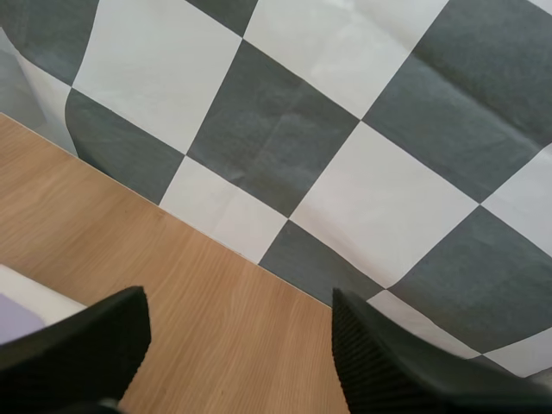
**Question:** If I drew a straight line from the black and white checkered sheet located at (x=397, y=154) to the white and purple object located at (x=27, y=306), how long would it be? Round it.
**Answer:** 14 in

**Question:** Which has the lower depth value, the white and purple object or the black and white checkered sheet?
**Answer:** The white and purple object

